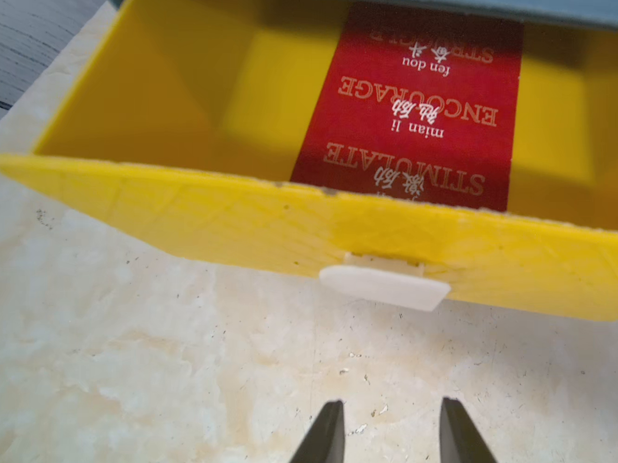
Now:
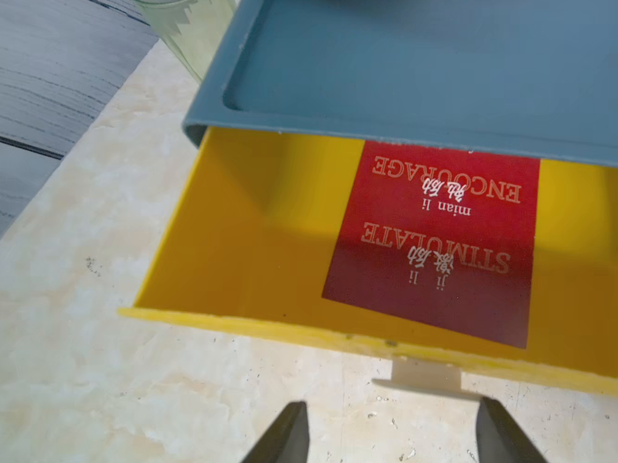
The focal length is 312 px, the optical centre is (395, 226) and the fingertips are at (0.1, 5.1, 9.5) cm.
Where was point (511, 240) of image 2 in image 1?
[486, 161]
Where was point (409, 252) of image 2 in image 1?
[376, 173]
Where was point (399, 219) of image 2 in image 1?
[365, 140]
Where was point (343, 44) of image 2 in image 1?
out of view
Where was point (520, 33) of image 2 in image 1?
out of view
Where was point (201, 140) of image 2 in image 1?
out of view
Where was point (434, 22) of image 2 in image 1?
out of view
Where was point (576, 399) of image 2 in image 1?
[552, 355]
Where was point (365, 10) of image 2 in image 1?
out of view
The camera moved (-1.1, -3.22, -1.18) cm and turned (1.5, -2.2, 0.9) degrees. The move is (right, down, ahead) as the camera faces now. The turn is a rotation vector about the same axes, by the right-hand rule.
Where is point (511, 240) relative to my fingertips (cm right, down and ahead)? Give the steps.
Same point in image 1: (486, 161)
Lens distortion: small, but non-square pixels can throw off triangulation
Estimated depth ≈ 15.2 cm
Right of the camera = (x − centre x) × depth ÷ focal length = (511 − 395) × 15.2 ÷ 312 = 5.7 cm
Down from the camera = (y − centre y) × depth ÷ focal length = (240 − 226) × 15.2 ÷ 312 = 0.7 cm
Offset = (right, down, depth) − fingertips = (5.7, 0.7, 15.2) − (0.1, 5.1, 9.5) = (5.6, -4.4, 5.7) cm
Between the fingers? no
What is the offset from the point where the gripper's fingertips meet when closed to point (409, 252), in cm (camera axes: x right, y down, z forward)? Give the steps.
Same point in image 1: (376, 173)
Lens distortion: small, but non-square pixels can throw off triangulation
Estimated depth ≈ 15.3 cm
Right of the camera = (x − centre x) × depth ÷ focal length = (409 − 395) × 15.3 ÷ 312 = 0.7 cm
Down from the camera = (y − centre y) × depth ÷ focal length = (252 − 226) × 15.3 ÷ 312 = 1.3 cm
Offset = (right, down, depth) − fingertips = (0.7, 1.3, 15.3) − (0.1, 5.1, 9.5) = (0.6, -3.8, 5.8) cm
Between the fingers? no
